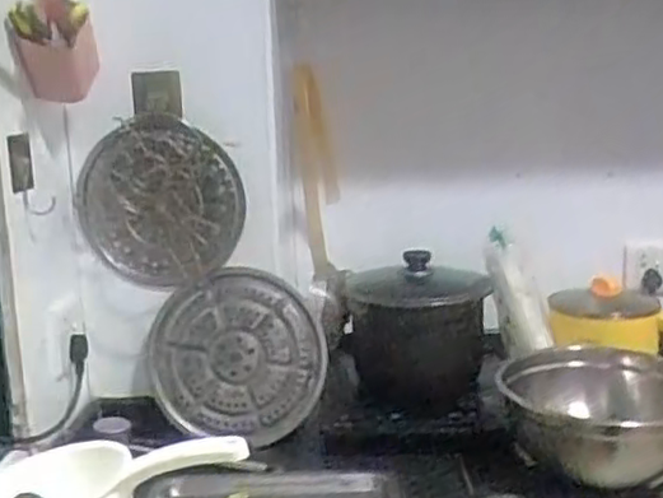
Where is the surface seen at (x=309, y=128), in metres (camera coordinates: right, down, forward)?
(-0.034, -0.192, 1.290)

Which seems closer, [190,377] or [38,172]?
[38,172]

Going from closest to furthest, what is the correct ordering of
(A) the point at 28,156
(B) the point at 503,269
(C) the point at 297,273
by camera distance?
(A) the point at 28,156
(B) the point at 503,269
(C) the point at 297,273

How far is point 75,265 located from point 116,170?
13.3cm

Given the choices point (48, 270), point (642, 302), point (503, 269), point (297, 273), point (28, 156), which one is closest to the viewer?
point (28, 156)

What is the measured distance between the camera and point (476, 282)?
3.911 feet

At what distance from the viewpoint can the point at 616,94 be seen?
1.51 meters

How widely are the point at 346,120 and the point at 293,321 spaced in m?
0.39

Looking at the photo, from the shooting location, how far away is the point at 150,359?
1.12 m

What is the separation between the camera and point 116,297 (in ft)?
3.59

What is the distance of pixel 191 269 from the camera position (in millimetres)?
1105

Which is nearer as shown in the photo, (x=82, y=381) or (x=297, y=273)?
(x=82, y=381)

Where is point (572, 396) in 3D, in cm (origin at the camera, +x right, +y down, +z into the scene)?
(30.8, 18.9, 103.6)

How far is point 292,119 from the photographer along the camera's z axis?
1.25 m

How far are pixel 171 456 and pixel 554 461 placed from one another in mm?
452

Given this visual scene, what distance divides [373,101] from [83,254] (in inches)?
22.05

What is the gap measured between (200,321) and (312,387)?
179 millimetres

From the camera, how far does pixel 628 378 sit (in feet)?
3.26

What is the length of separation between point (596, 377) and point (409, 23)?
23.69 inches

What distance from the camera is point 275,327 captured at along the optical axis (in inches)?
43.86

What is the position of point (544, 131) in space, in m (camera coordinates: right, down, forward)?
(0.404, -0.223, 1.540)

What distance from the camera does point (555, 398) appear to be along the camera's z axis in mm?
1035

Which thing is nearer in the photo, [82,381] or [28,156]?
[28,156]
